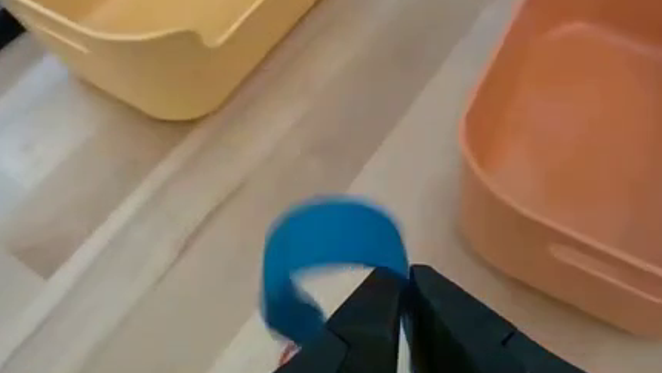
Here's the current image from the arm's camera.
Tell me which of the spot at <401, 295> and the spot at <454, 19> is more distant from the lens. The spot at <454, 19> sits farther back.
Tell me which of the spot at <68, 56> and the spot at <558, 370> is more distant from the lens. The spot at <68, 56> sits farther back.
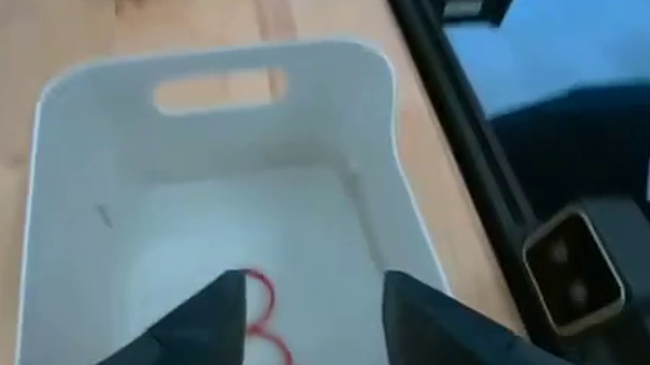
Tell me which of the pale whitish basket near <217, 66> and the spot at <641, 202> is more distant from the lens. The spot at <641, 202> sits farther back.
Tell me which of the spot at <442, 139> and the spot at <356, 342> is more distant from the lens. The spot at <442, 139> sits farther back.
